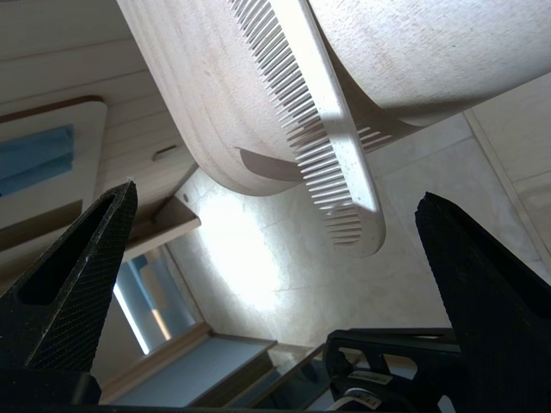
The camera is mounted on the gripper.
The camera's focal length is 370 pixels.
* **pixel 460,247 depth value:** 10.0 cm
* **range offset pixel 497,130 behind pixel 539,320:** 75.2 cm
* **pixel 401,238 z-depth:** 116.3 cm
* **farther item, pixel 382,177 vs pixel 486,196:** Pixel 382,177
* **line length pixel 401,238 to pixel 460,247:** 111.8 cm
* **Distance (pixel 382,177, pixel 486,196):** 27.2 cm
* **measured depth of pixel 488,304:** 8.8 cm
